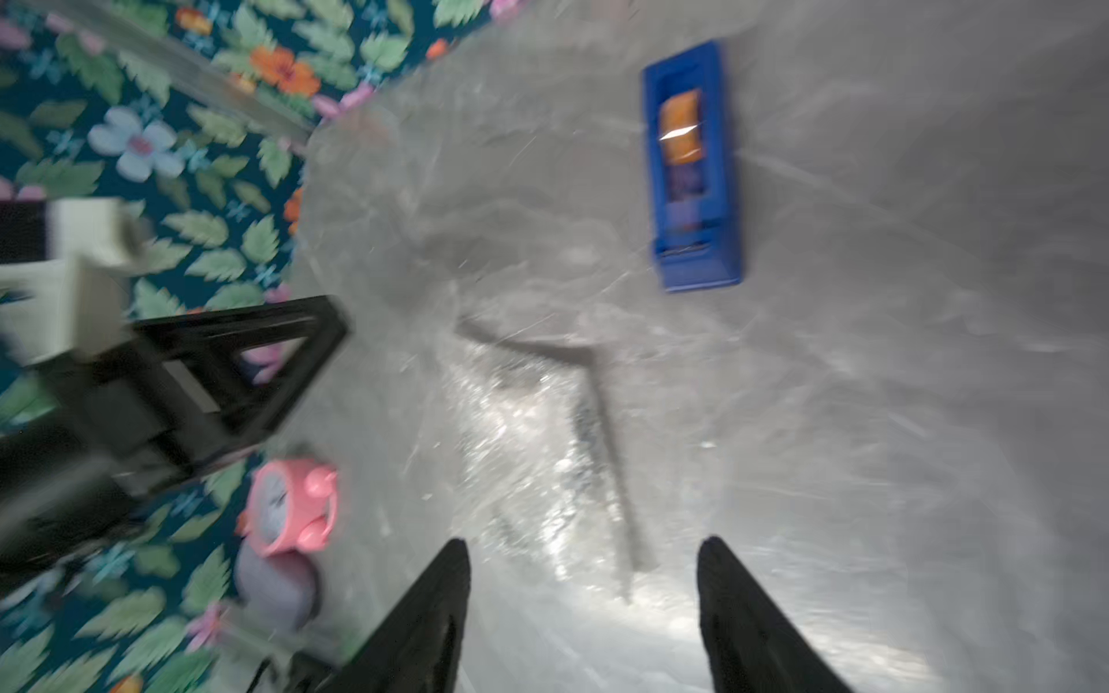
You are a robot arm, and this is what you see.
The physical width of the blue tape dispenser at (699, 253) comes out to 5.3 centimeters.
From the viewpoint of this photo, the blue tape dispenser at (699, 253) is 26.2 centimeters away.
